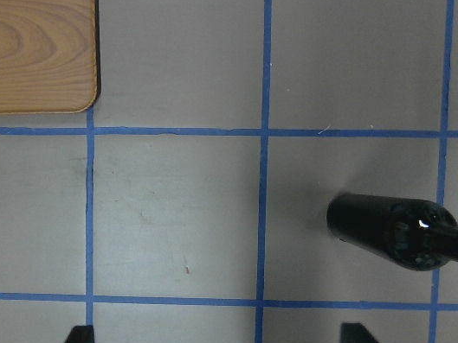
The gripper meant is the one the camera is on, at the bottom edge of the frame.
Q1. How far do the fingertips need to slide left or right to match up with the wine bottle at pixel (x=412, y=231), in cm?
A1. Estimate: 19.9 centimeters right.

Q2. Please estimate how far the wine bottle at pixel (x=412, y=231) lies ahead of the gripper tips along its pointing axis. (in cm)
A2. 20.9 centimeters.

